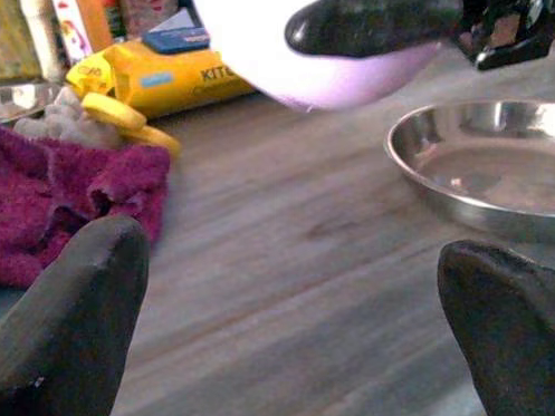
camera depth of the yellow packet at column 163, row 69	38 cm
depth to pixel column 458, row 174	28 cm
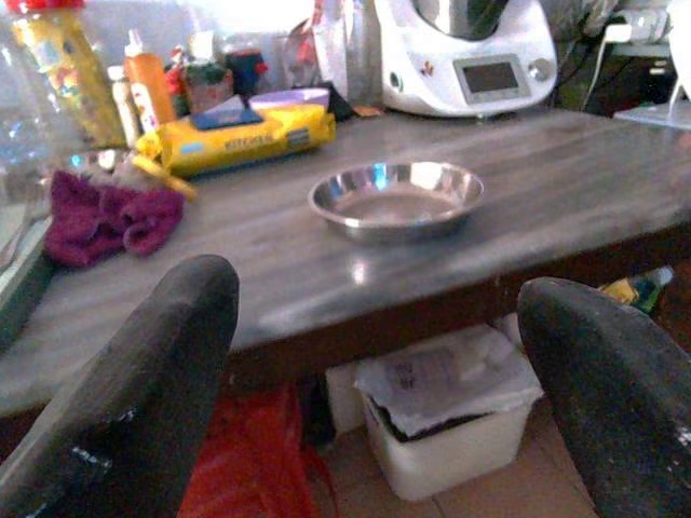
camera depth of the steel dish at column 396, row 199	42 cm
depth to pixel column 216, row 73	71 cm
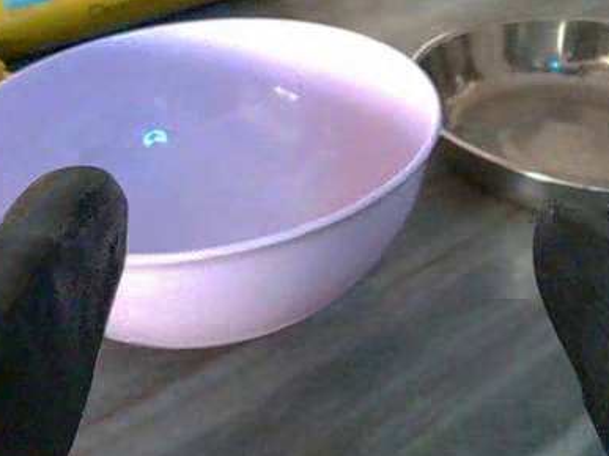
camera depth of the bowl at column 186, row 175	23 cm
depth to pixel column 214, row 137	24 cm
